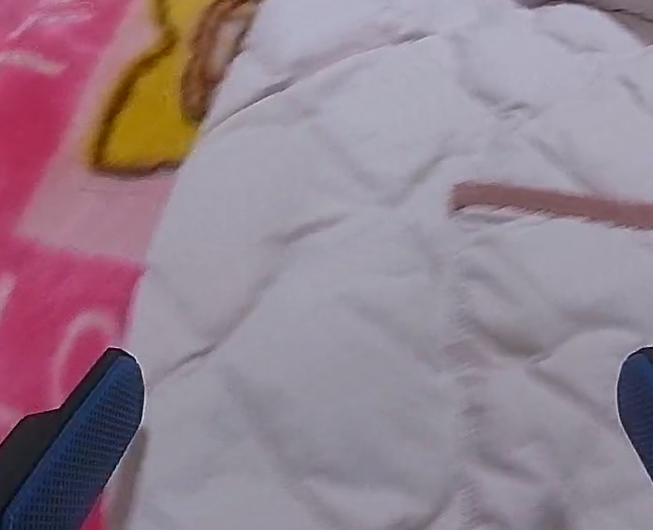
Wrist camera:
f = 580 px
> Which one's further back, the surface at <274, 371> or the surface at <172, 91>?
The surface at <172, 91> is deeper.
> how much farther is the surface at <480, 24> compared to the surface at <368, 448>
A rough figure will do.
It's 12 cm farther away.
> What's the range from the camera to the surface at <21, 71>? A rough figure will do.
Somewhere near 25 cm.
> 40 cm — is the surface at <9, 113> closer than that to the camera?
Yep.
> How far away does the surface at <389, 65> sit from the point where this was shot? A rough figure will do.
Roughly 22 cm.
